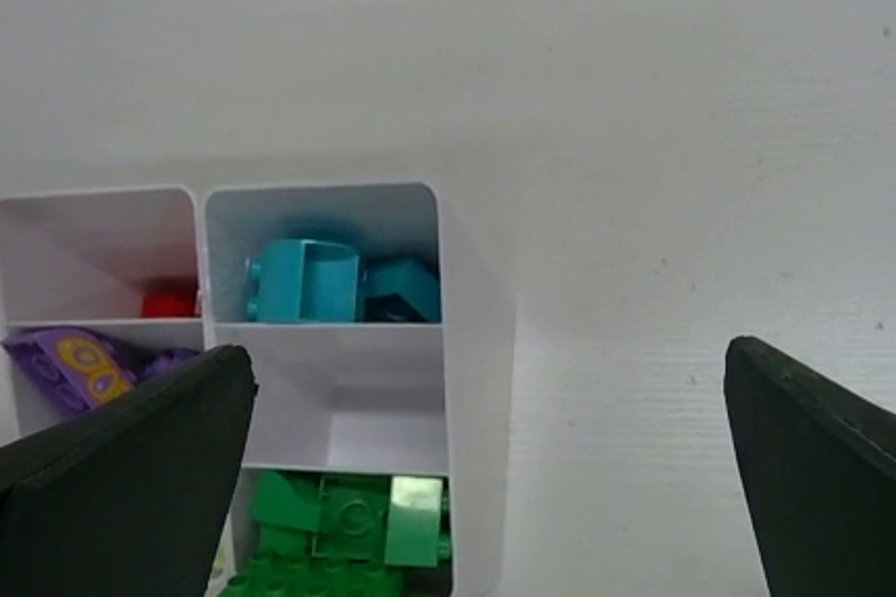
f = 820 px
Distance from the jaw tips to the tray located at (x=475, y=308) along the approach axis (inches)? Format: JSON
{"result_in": 4.5}
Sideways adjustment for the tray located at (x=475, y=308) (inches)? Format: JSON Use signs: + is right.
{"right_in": -0.4}
